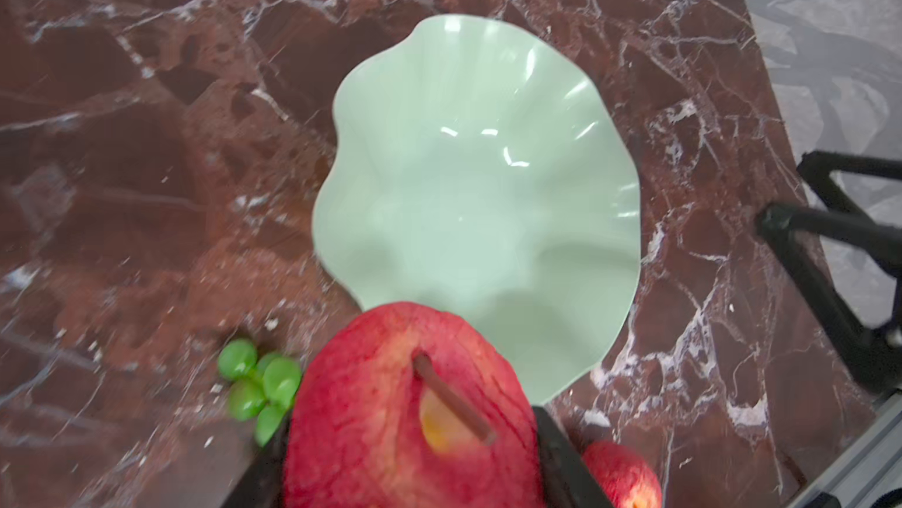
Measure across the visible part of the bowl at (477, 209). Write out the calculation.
Real size ≈ 22.1 cm
Edge pixels: (333, 107), (637, 277)
Apparent size = √((637 - 333)² + (277 - 107)²) = 348 px
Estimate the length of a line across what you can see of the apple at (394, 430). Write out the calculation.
Real size ≈ 4.9 cm
Edge pixels: (290, 430), (535, 430)
Apparent size = 535 - 290 = 245 px
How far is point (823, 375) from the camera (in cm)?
43.4
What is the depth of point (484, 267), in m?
0.293
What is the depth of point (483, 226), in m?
0.298
